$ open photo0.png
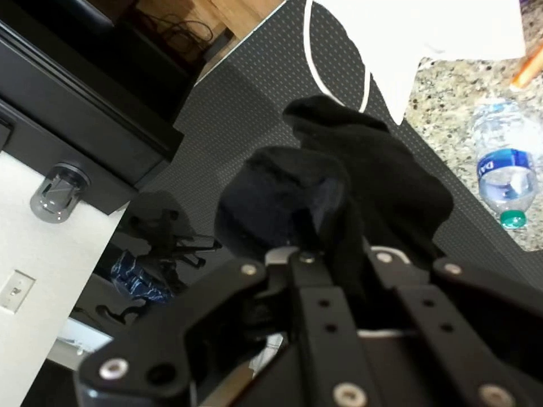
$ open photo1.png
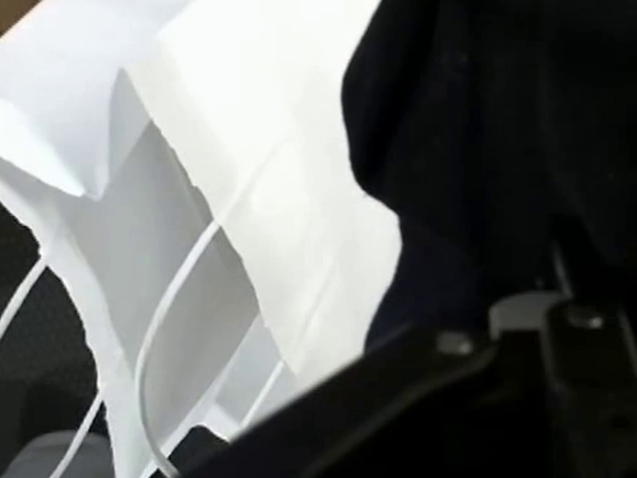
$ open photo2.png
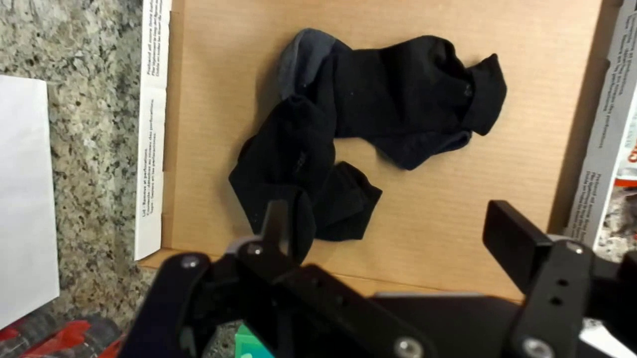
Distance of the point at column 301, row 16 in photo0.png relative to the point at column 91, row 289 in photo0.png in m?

2.33 meters

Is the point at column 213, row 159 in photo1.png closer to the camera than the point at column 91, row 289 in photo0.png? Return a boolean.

true

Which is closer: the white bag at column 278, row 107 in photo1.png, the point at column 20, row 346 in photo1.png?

the white bag at column 278, row 107 in photo1.png

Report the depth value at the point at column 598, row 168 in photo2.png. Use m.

0.31 meters

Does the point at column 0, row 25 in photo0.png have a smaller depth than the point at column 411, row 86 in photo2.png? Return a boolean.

false

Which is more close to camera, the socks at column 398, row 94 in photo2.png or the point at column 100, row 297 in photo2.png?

the socks at column 398, row 94 in photo2.png

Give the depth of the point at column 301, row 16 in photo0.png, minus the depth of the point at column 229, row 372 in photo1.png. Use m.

1.12 meters

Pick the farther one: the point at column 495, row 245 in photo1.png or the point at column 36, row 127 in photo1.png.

the point at column 36, row 127 in photo1.png

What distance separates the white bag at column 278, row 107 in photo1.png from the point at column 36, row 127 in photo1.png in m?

0.11 meters

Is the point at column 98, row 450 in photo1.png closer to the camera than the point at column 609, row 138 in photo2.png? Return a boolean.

false

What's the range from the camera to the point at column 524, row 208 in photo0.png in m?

0.51 meters

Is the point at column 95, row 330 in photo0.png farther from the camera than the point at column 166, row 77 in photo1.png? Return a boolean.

true

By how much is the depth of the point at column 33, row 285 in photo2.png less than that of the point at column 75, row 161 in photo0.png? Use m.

0.89 meters

